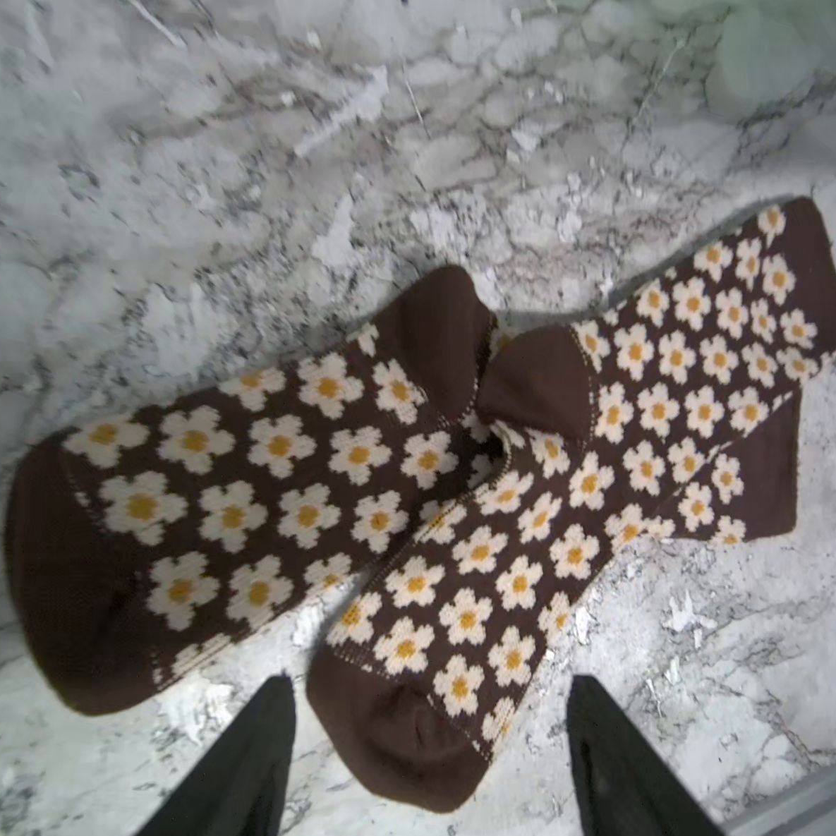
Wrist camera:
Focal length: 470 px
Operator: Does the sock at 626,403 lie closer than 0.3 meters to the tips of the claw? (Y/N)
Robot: Y
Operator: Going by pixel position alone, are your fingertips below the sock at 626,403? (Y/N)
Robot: Y
